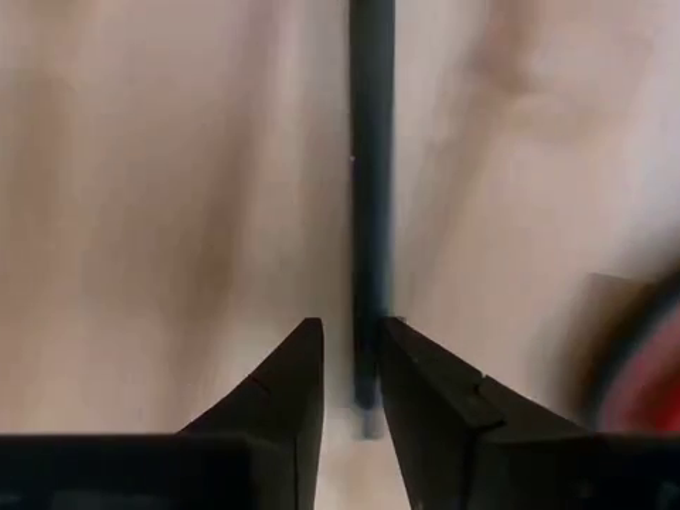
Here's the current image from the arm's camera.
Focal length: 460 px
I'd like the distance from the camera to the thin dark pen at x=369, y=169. about 10.6 cm
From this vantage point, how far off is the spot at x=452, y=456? about 6.5 cm
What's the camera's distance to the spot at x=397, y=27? about 10.3 cm
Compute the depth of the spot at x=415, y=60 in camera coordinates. about 10.4 cm
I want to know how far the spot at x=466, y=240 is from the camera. about 11.4 cm
